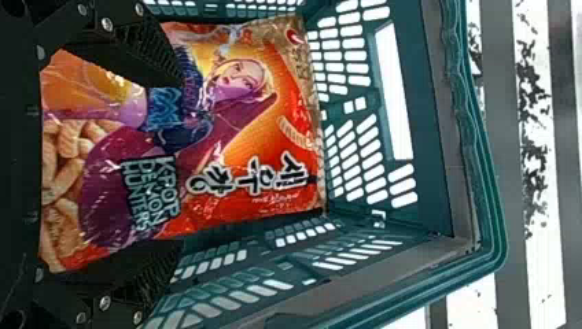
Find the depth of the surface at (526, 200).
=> 5.9ft.
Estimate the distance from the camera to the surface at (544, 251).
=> 6.1ft.
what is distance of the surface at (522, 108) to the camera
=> 5.9ft.
